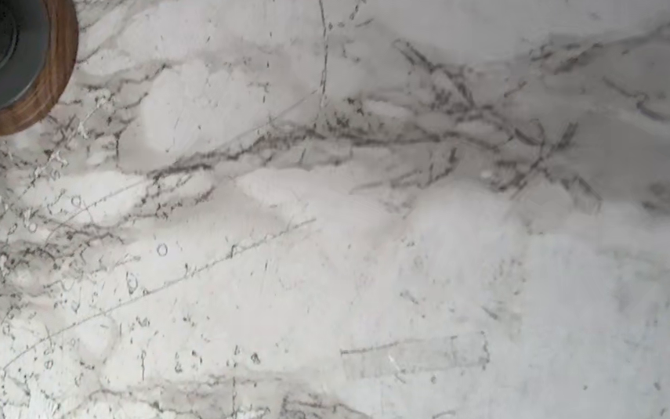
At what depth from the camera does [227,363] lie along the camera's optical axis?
0.790 feet

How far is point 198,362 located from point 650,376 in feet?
0.581

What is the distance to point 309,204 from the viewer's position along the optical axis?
0.245 m

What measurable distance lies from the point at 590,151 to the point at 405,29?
8.5 centimetres

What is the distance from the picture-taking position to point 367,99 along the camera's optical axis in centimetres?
24.8

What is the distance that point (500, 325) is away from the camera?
0.790 ft

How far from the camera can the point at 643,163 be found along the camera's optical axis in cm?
24.4

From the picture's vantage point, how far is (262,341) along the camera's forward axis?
0.241 m

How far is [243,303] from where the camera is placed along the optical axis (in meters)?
0.242

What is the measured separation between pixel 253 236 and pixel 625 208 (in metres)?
0.145

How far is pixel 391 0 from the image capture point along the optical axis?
9.85 inches

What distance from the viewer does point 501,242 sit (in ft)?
0.797

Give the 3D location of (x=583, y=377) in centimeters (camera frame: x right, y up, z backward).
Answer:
(9.1, -6.2, -23.9)

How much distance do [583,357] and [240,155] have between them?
0.518 ft

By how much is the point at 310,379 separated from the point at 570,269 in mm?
111

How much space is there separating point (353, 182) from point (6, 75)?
0.600 ft

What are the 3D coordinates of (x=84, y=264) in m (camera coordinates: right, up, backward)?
(-0.127, -0.026, -0.245)

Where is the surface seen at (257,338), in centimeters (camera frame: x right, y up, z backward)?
(-3.7, -5.6, -24.1)
